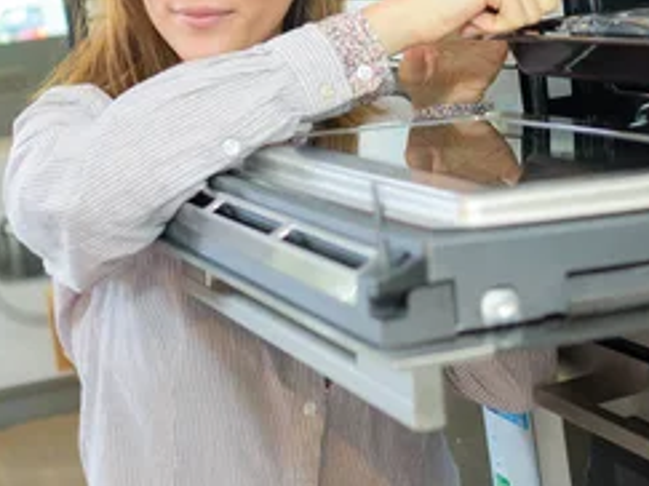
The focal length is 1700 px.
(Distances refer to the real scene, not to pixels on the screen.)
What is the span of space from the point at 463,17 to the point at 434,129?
8 centimetres

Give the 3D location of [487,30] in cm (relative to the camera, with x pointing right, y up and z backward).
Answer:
(11, 14, -110)

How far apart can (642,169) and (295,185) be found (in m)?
0.21

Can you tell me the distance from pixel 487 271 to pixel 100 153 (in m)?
0.37

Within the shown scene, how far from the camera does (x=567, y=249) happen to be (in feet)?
2.32

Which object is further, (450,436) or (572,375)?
(450,436)

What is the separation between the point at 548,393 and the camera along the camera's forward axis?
49.3 inches

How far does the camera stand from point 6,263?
4912mm

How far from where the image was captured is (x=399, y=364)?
0.68m

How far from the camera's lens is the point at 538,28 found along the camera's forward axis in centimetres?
121

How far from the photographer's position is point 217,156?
994mm

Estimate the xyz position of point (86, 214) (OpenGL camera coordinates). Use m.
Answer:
(-0.14, 0.02, -1.02)

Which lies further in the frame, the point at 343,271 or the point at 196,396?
the point at 196,396

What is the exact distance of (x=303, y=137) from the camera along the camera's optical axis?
106cm

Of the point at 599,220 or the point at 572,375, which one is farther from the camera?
the point at 572,375

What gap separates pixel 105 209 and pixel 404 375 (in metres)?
0.37

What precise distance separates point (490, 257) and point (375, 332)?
0.06m

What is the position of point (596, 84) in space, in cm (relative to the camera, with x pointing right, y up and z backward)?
(21, 13, -132)

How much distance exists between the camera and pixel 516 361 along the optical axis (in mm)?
1277

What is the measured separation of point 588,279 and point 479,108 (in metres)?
0.57

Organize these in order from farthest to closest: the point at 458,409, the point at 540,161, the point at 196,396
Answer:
1. the point at 458,409
2. the point at 196,396
3. the point at 540,161

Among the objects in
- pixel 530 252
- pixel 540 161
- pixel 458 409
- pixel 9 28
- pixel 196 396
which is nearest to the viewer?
pixel 530 252

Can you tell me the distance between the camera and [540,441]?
1432 millimetres
